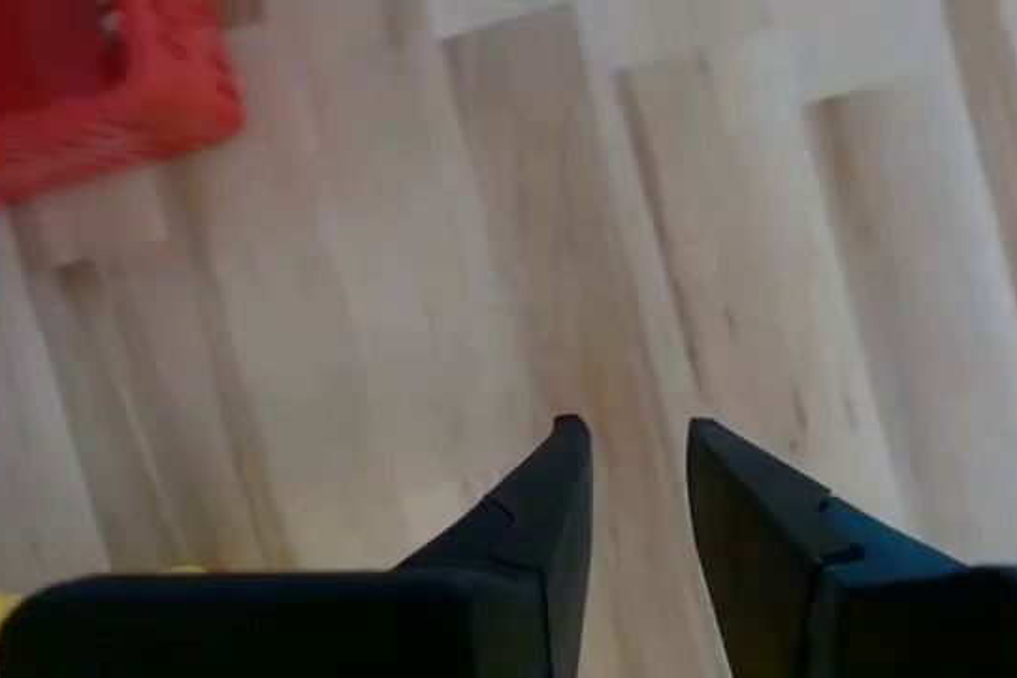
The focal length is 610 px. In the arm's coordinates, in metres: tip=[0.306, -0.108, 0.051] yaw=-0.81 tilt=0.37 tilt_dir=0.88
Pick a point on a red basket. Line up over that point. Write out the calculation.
Red basket: at (108, 95)
Going straight down, the gripper lands at: (639, 408)
Offset right in the image: about -0.100 m
Offset up in the image: about 0.063 m
Image right, in the arm's axes = (cos(yaw), sin(yaw)) = (cos(-0.81), sin(-0.81)) = (0.689, -0.724)
Image up, in the arm's axes = (-sin(yaw), cos(yaw)) = (0.724, 0.689)
Move = offset right * image right + offset up * image up = -0.100 * (0.689, -0.724) + 0.063 * (0.724, 0.689) = (-0.023, 0.116) m
Goal = tip + move = (0.306, -0.108) + (-0.023, 0.116) = (0.283, 0.008) m
Distance to move = sqrt((-0.023)^2 + 0.116^2) = 0.118 m
Already lined up (within 0.02 m)? 0.118 >= 0.02, so no
